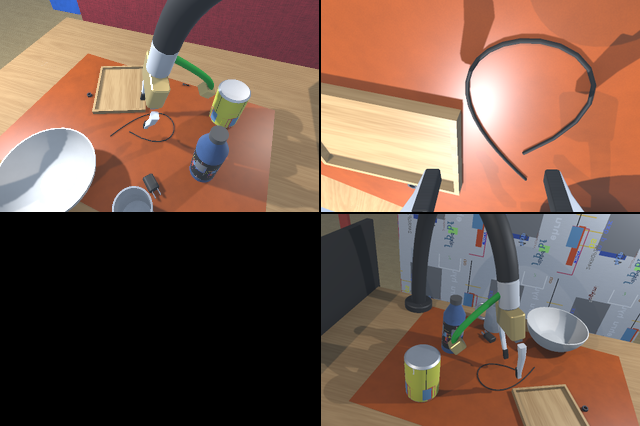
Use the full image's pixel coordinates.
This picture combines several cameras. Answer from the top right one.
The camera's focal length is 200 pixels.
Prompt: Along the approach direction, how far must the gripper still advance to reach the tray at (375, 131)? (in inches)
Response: About 2.9 in along the axis.

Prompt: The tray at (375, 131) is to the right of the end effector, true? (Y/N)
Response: N

